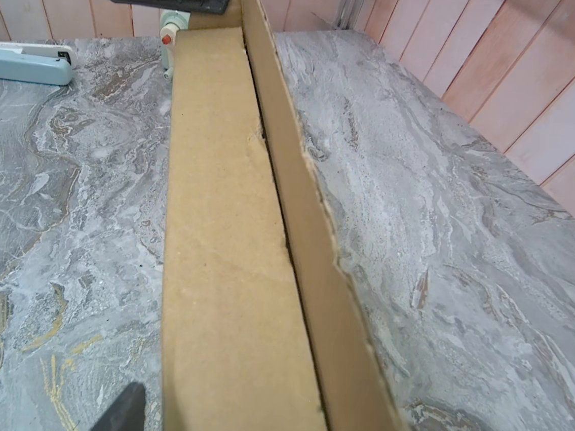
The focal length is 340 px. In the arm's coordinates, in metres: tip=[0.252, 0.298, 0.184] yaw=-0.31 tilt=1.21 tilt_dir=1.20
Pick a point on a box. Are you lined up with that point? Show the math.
Box: pixel (244, 313)
Going straight down, the gripper lands at: (245, 399)
Gap right in the picture ≈ 0.000 m
Gap up in the picture ≈ 0.023 m
Picture right, in the arm's axes = (cos(yaw), sin(yaw)) = (cos(-0.31), sin(-0.31)) = (0.952, -0.305)
Picture up, in the arm's axes = (-sin(yaw), cos(yaw)) = (0.305, 0.952)
Move = gap right × picture right + gap up × picture up = 0.000 × (0.952, -0.305) + 0.023 × (0.305, 0.952) = (0.007, 0.022) m
Goal = tip + move = (0.252, 0.298) + (0.007, 0.022) = (0.259, 0.320) m
Length of the move = √(0.007² + 0.022²) = 0.023 m
Lined up (within 0.02 m)? 0.023 ≥ 0.02, so no
